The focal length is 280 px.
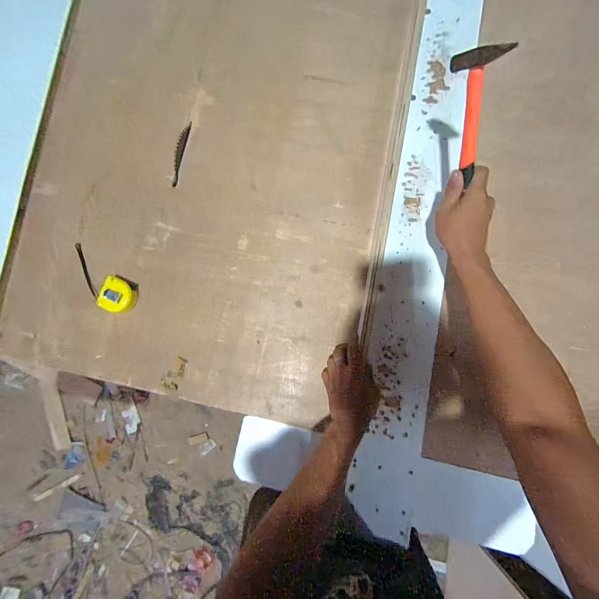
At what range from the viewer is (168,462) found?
1336mm

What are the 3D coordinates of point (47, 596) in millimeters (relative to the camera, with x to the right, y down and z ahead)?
(-1185, 1399, 1334)

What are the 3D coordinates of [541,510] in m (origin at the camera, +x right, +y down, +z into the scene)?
(0.222, 0.193, 0.260)

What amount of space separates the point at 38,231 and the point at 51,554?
5.674ft

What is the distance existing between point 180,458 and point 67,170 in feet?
4.120

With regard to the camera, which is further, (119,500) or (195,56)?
(119,500)

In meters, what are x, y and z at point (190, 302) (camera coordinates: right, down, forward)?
(-0.226, 0.005, 0.588)

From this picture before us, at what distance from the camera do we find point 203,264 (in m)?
0.597

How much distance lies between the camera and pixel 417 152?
0.586 m

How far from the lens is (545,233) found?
568 millimetres

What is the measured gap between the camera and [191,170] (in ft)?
2.032

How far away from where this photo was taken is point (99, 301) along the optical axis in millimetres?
563

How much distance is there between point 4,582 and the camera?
53.32 inches

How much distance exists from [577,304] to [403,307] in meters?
0.347

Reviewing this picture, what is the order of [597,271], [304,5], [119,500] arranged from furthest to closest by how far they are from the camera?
[119,500] > [304,5] > [597,271]

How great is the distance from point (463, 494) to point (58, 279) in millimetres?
887

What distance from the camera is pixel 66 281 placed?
606 mm

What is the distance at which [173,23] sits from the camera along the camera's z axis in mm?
672

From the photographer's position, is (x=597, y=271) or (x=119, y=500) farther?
(x=119, y=500)

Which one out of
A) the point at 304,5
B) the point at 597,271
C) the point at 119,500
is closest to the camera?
the point at 597,271

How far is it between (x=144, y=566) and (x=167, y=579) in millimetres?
124

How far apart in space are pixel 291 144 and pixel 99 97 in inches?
18.80

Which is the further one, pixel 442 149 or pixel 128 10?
pixel 128 10
